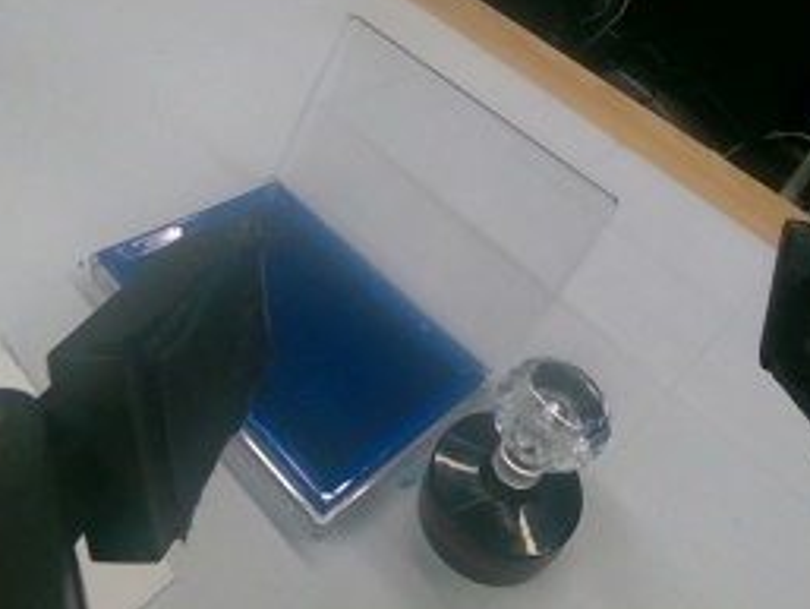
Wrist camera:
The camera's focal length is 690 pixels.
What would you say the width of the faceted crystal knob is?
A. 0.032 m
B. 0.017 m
A

